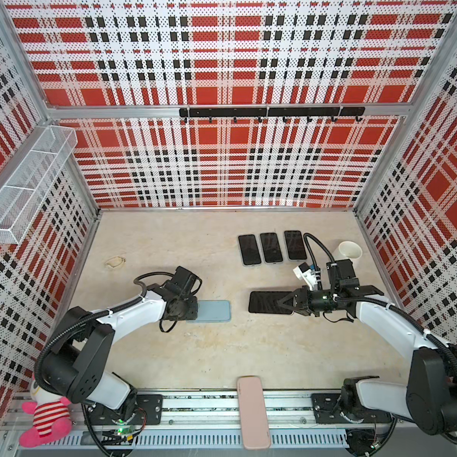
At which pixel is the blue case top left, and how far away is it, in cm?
(250, 256), 107.1 cm
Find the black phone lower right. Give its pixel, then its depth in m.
(270, 244), 1.176 m
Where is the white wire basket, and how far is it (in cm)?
(9, 212), 70.8 cm
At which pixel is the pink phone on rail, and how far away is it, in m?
(254, 423), 0.711 m
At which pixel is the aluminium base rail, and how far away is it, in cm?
(190, 422), 74.4 cm
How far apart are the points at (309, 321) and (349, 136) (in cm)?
67.4
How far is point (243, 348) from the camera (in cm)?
85.8
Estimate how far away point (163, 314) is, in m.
0.645
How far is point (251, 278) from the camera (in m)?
1.027
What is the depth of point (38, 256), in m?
0.896
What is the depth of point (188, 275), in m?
0.733
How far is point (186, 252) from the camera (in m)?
1.089
